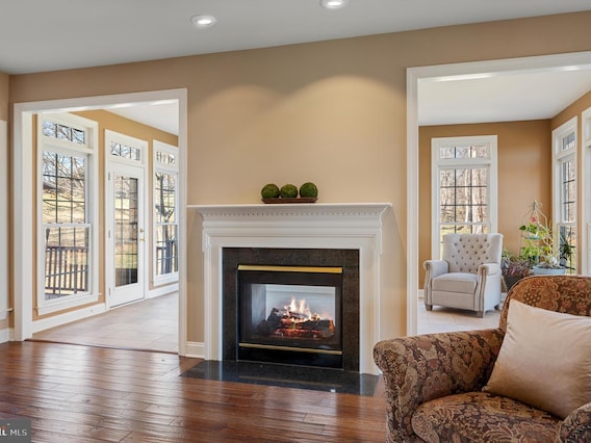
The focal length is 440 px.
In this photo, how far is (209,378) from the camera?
3288mm

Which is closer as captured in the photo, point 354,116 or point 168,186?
point 354,116

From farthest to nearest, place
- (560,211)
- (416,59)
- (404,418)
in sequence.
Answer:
(560,211)
(416,59)
(404,418)

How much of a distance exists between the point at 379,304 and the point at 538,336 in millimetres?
1647

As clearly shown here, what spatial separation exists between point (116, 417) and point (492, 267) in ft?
15.8

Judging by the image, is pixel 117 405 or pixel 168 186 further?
pixel 168 186

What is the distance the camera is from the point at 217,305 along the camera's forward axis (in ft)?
12.1

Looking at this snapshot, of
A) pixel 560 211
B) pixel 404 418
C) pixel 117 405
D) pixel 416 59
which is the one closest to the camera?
pixel 404 418

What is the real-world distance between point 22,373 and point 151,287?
3.51 metres

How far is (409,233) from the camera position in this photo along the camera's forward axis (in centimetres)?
336

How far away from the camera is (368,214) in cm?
332

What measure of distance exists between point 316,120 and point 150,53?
5.15 ft

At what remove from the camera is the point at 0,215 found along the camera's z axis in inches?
169

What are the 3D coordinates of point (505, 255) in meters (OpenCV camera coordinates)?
(3.15, 0.51, 6.61)

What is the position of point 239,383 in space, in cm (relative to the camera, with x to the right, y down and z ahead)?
(-41, 118, 319)

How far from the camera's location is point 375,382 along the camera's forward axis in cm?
322

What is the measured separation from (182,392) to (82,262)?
312 cm

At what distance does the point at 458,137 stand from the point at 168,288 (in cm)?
525

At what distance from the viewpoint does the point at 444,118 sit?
6359mm

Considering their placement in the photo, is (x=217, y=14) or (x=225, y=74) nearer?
(x=217, y=14)

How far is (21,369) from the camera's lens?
11.3 ft

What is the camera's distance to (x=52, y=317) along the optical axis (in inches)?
193

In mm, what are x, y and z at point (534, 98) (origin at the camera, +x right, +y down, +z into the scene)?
(2944, -1520, 5431)
